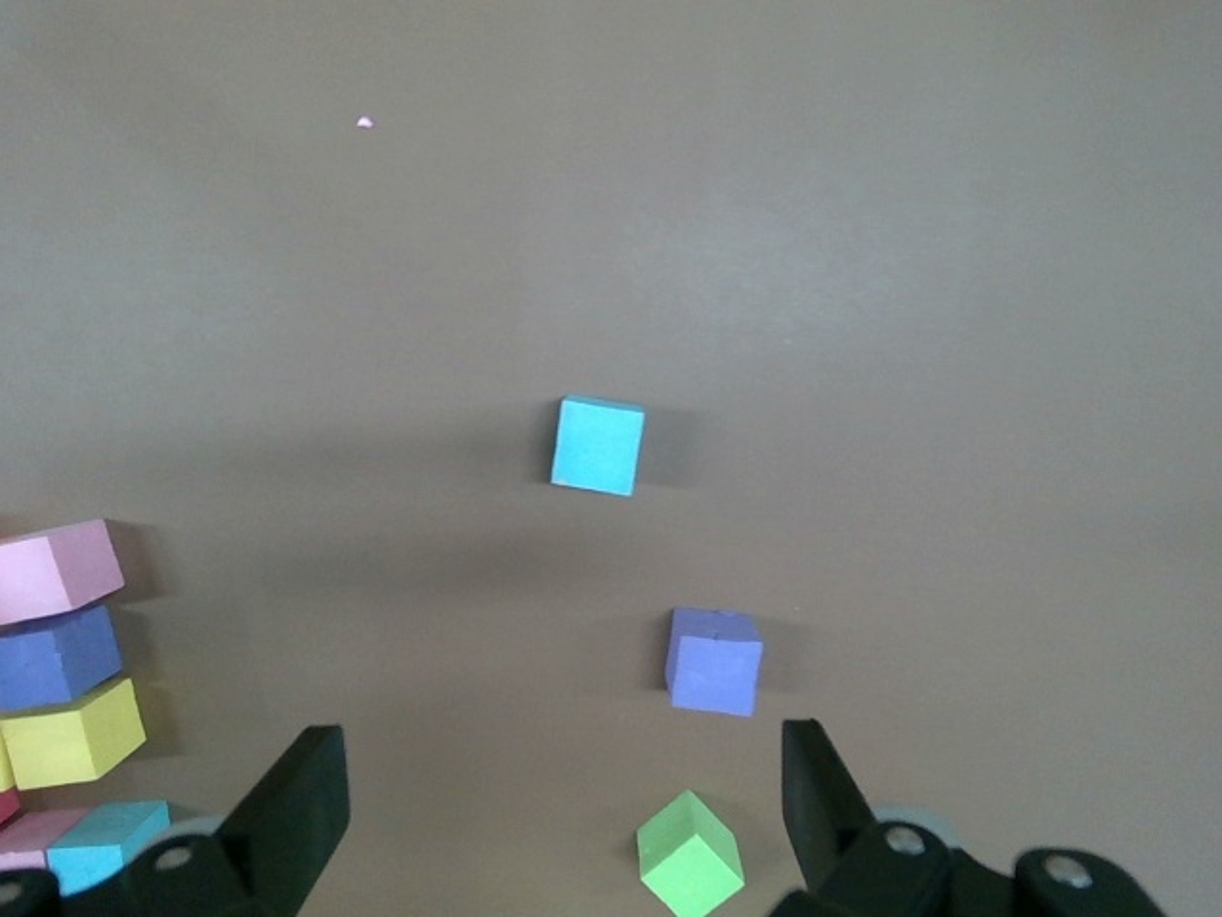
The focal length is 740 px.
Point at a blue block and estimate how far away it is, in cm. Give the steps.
Location: (600, 430)
Endpoints: (590, 490), (604, 401)
Apparent size = √((604 − 590)² + (490 − 401)²) = 90 px
True size ≈ 6.4 cm
Distance = focal length × true size / apparent size = 740 × 6.4 / 90 = 52.6 cm
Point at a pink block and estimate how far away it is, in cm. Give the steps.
Location: (58, 572)
Endpoints: (44, 531), (64, 612)
Apparent size = √((64 − 44)² + (612 − 531)²) = 83 px
True size ≈ 6.3 cm
Distance = focal length × true size / apparent size = 740 × 6.3 / 83 = 56.2 cm
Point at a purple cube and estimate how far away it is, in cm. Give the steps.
Location: (58, 658)
Endpoints: (44, 617), (65, 702)
Apparent size = √((65 − 44)² + (702 − 617)²) = 88 px
True size ≈ 6.7 cm
Distance = focal length × true size / apparent size = 740 × 6.7 / 88 = 56.3 cm
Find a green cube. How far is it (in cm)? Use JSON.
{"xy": [684, 845], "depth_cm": 57.3}
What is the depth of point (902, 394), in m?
0.568
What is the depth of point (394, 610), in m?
0.607
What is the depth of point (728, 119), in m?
0.538
